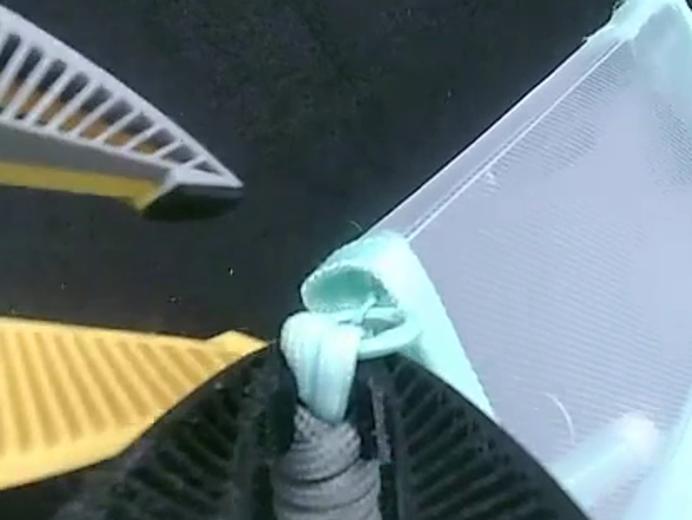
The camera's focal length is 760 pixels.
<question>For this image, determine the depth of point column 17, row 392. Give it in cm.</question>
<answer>Somewhere near 9.4 cm.</answer>
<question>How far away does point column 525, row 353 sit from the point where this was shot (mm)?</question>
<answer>Its depth is about 251 mm.</answer>
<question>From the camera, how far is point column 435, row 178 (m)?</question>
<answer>About 0.271 m from the camera.</answer>
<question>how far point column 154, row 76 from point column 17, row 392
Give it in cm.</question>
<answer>It comes to 18.3 cm.</answer>
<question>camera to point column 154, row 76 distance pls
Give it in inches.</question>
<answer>Estimated at 10.2 in.</answer>
